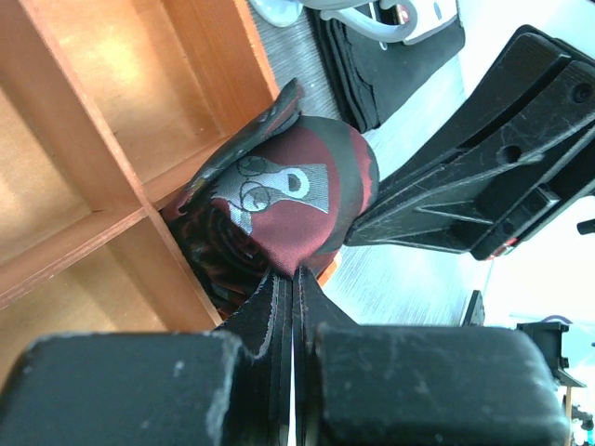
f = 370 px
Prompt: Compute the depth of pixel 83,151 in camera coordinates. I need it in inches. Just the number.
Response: 4.9

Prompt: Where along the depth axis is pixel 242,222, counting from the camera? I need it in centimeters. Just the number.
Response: 11.8

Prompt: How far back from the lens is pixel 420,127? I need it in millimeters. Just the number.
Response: 449

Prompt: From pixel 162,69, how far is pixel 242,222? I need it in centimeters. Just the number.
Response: 10.7

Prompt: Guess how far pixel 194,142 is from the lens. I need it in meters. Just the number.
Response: 0.191

